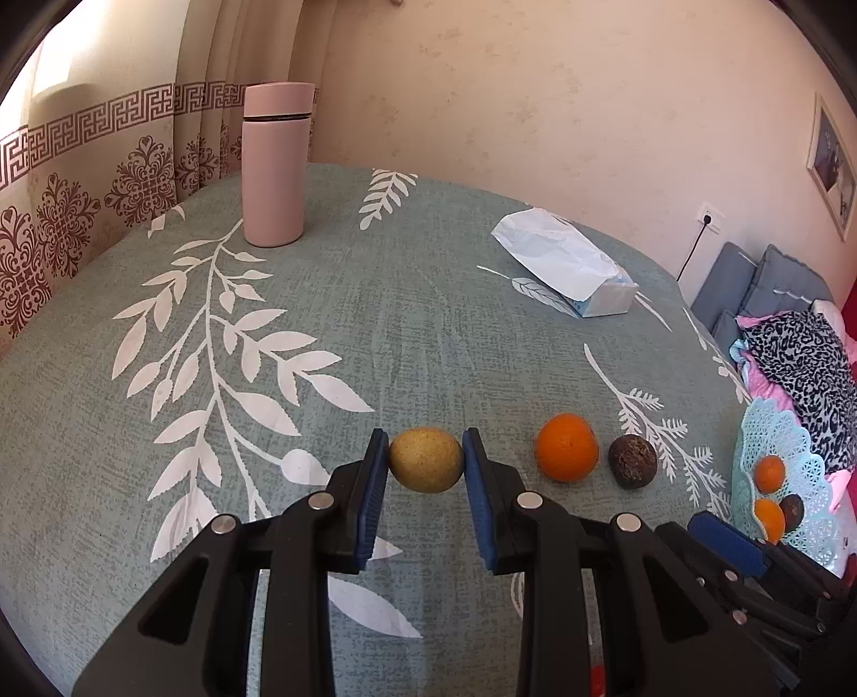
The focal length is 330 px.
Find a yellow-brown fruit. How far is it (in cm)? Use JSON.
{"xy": [426, 459], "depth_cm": 10.8}
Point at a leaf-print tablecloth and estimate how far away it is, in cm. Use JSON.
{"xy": [375, 322], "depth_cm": 23.1}
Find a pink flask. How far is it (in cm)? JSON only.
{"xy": [276, 164], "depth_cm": 23.2}
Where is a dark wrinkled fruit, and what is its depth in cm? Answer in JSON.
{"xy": [632, 461], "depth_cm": 16.7}
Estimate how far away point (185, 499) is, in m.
0.116
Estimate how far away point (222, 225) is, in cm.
29.2
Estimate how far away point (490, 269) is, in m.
0.323
